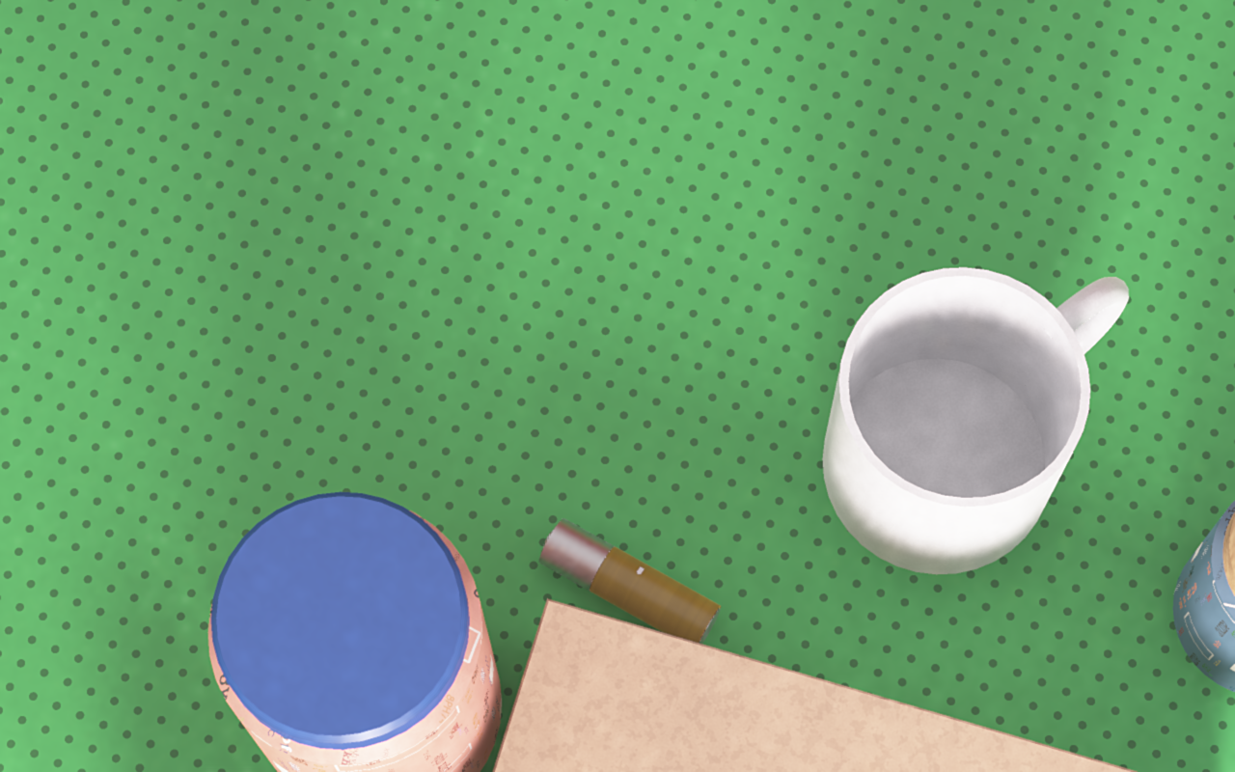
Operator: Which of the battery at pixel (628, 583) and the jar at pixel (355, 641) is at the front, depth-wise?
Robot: The jar
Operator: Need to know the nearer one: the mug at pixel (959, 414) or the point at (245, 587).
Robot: The point at (245, 587)
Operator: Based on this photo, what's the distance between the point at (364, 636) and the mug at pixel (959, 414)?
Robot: About 273 mm
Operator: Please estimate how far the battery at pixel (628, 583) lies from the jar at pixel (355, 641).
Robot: About 164 mm
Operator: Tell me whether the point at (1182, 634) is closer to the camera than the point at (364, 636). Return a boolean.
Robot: False
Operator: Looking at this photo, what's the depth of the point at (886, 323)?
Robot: About 988 mm
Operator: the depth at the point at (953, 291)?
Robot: About 979 mm
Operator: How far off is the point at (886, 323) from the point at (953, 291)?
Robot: About 26 mm
